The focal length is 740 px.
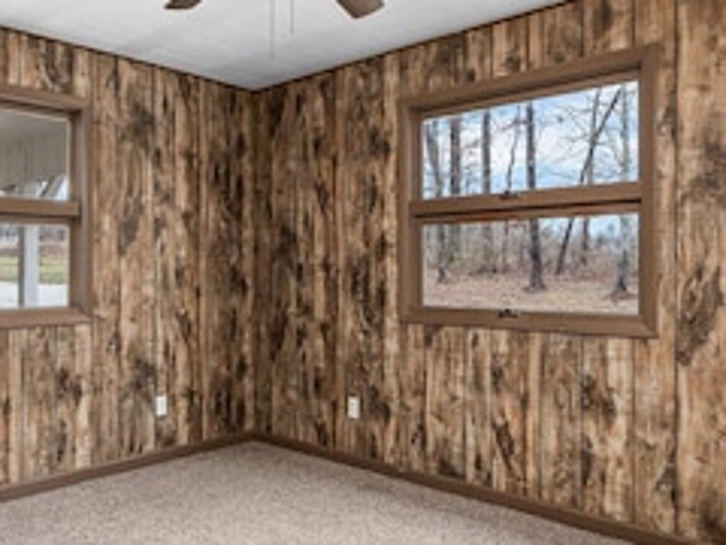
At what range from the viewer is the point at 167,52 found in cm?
418

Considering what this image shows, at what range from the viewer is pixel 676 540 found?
3223 mm

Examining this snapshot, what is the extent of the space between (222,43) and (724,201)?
8.56ft

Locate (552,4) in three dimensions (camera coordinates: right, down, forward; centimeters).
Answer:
(88, -128, 360)

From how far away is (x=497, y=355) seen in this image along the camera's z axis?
3.85m

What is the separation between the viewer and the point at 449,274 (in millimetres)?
4130

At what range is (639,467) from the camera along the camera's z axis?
132 inches

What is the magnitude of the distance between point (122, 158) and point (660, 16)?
114 inches

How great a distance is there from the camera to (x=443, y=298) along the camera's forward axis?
414 centimetres

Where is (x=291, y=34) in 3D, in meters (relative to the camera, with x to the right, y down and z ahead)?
(-0.40, -1.27, 3.91)

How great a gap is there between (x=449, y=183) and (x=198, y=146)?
168 centimetres

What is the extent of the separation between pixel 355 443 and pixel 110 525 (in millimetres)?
1580

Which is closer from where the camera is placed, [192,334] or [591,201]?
[591,201]

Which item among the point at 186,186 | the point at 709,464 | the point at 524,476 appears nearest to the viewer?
the point at 709,464

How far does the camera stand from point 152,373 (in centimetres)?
446

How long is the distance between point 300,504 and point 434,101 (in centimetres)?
225

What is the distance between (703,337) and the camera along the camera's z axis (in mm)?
3190

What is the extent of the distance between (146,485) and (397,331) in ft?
5.37

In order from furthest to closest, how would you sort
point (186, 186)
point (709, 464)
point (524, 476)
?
1. point (186, 186)
2. point (524, 476)
3. point (709, 464)

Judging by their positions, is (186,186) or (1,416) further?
(186,186)

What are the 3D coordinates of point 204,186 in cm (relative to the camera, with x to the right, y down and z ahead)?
(-106, -57, 474)

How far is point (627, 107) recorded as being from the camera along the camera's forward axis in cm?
345

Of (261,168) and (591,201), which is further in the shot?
(261,168)
